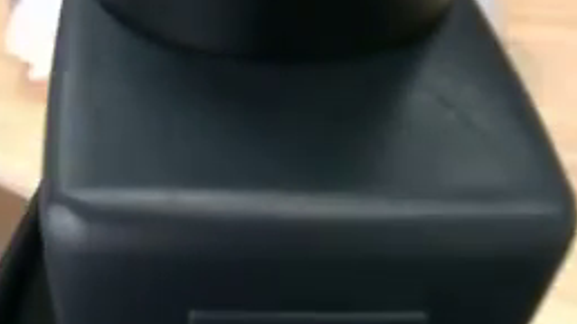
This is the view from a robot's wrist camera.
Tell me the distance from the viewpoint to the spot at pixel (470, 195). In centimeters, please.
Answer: 5.3
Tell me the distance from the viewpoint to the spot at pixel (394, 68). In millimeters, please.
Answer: 61
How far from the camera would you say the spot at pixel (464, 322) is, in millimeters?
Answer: 57
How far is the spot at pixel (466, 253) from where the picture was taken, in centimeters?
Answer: 5.2
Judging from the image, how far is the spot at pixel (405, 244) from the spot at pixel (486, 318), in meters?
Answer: 0.011
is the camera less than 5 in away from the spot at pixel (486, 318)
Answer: yes
